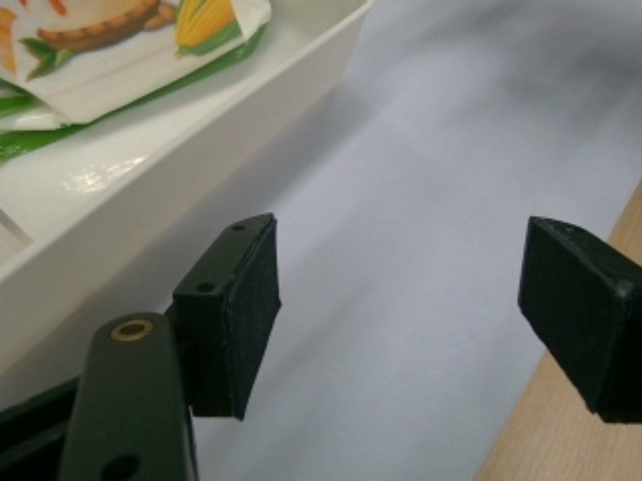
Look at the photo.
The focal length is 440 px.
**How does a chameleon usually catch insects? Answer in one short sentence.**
It shoots out its long, sticky tongue to grab them.

**Find the distance between the tray wall near <181, 163> and the camera. (in cm) No need to be exact. Spell it out.**
fourteen centimetres

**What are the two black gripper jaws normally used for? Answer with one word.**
Grasping

**For the point at <474, 335> and the point at <133, 331>, how much farther from the camera is the first, in cm? No need to be exact. Spell it out.**
nine centimetres

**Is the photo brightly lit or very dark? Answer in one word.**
Bright

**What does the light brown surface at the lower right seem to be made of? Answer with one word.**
Wood

